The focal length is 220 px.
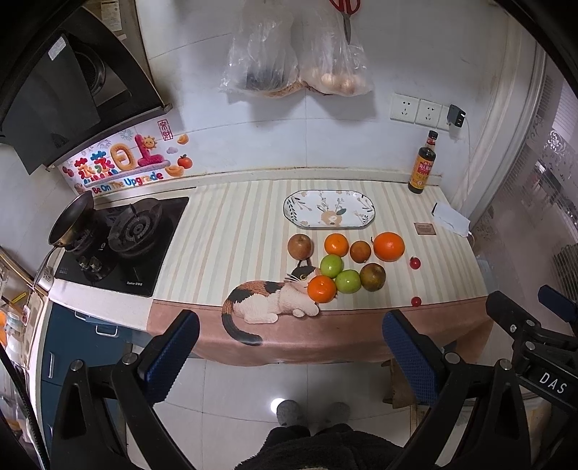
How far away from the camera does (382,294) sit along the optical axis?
0.501 m

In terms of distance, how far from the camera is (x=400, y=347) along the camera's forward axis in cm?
8.9

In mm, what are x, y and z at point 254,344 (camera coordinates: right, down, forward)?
(-81, 217, 453)

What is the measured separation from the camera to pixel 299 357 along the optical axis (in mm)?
495

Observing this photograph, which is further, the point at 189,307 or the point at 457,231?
the point at 457,231

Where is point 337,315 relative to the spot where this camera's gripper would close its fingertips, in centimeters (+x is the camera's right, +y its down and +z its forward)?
(10.6, 12.2, 35.1)

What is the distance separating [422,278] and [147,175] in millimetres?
1038

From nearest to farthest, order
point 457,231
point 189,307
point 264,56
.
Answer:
1. point 264,56
2. point 189,307
3. point 457,231

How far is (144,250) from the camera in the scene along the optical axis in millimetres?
606

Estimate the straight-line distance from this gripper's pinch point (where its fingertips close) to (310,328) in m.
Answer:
0.371

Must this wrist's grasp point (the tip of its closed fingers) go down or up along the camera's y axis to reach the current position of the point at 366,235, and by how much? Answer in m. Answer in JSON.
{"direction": "up", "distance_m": 0.066}

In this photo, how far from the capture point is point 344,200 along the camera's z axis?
0.679 m

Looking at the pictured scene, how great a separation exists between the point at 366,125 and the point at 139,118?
2.247 ft

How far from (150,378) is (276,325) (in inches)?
17.14

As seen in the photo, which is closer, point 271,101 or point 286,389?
point 271,101

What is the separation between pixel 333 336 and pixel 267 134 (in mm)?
601

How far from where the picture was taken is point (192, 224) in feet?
2.198

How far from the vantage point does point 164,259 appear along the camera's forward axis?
0.593 m

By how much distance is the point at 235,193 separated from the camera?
0.744m

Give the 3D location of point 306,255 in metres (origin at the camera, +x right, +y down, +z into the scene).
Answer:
(0.041, 0.024, 0.558)

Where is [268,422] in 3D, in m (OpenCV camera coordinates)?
(-0.115, 0.933, 0.899)

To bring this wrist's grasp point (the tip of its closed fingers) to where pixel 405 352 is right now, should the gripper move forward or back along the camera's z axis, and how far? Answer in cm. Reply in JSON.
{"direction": "back", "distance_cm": 4.7}

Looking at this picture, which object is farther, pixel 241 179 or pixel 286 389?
pixel 286 389

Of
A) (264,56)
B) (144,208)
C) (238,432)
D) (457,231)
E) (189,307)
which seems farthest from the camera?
(238,432)

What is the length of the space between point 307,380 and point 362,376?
0.996ft

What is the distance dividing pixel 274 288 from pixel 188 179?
0.552 meters

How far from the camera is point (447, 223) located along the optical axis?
1.985 ft
